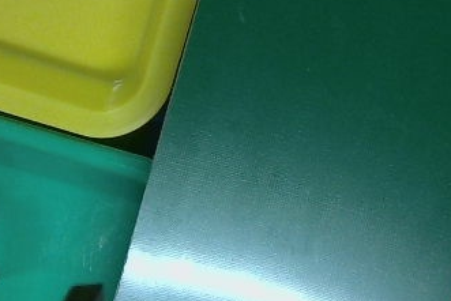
The sideways direction that takes the gripper toward the yellow tray at column 55, row 25 is left.
Side of the green tray at column 55, row 195 the gripper is on (as seen in the image): right
The way the yellow tray at column 55, row 25 must go, vertically in the frame, to land at the green tray at column 55, row 195 is down.
